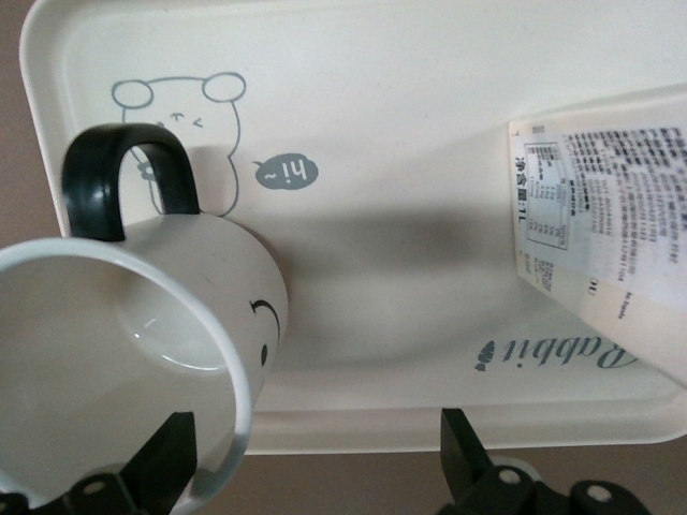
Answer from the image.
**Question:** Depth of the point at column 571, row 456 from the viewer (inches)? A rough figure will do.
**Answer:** Its depth is about 9 inches.

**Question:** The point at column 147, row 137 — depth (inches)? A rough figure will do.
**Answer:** Maybe 5 inches.

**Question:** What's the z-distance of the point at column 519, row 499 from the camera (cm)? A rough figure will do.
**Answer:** I'd estimate 10 centimeters.

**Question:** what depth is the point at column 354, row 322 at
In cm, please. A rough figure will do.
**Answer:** Roughly 20 centimeters from the viewpoint.

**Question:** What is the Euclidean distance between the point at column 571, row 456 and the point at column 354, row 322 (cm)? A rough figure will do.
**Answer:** I get 14 centimeters.

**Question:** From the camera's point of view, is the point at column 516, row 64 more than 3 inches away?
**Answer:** yes

